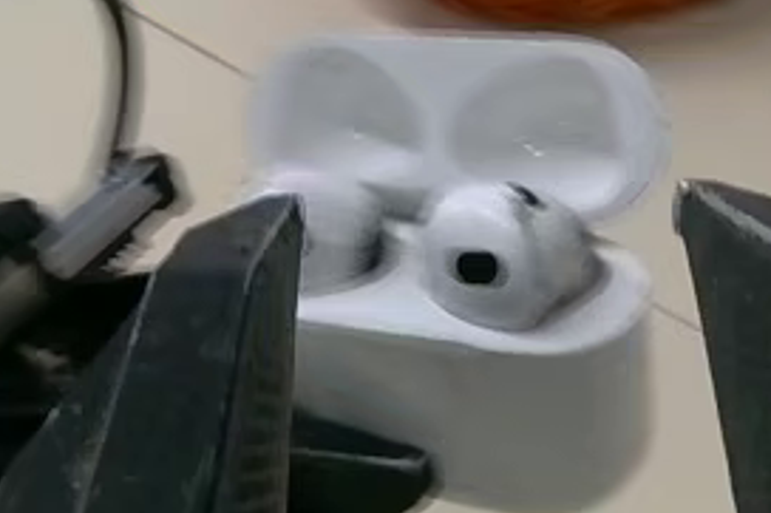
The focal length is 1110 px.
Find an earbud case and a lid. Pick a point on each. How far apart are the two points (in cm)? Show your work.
Earbud case: at (528, 418), depth ≈ 14.2 cm
Lid: at (409, 114), depth ≈ 15.8 cm
Offset in the image plane ≈ 4.2 cm
Depth offset = 15.8 - 14.2 = 1.6 cm
Distance = sqrt(offset in the image plane^2 + depth offset^2) = sqrt(4.2^2 + 1.6^2) = 4.5 cm
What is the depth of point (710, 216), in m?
0.095
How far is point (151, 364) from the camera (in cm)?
6.9
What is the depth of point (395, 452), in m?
0.151
